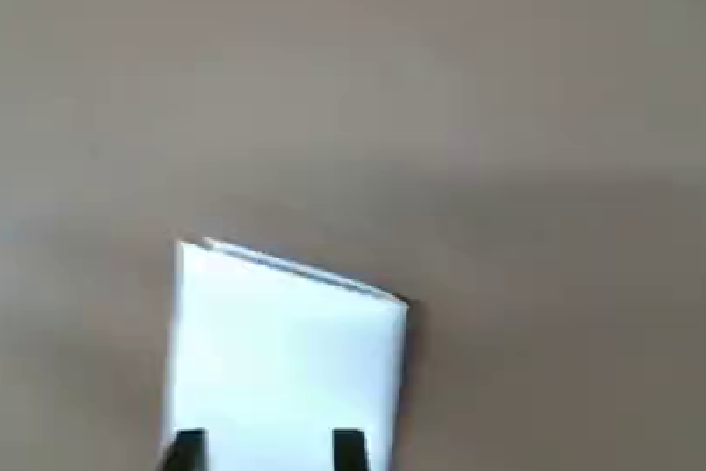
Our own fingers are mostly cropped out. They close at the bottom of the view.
The gripper's remaining advance to be level with the paper near (285, 348) is 23.3 cm.
